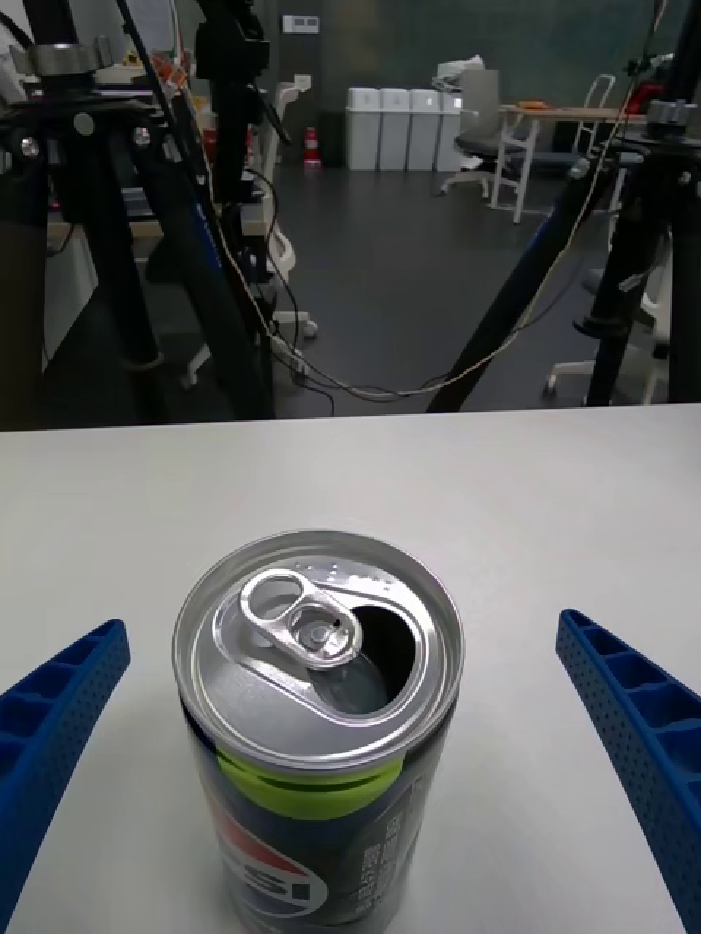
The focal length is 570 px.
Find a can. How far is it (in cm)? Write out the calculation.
Position in the image: (317, 711)
Opposite edges: (190, 732), (446, 732)
Apparent size = 446 - 190 = 256 px
Physical size ≈ 4.3 cm
Distance = focal length × physical size / apparent size = 570 × 4.3 / 256 = 9.6 cm
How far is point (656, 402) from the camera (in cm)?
211.8
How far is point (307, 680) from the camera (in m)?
0.099
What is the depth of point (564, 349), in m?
2.472
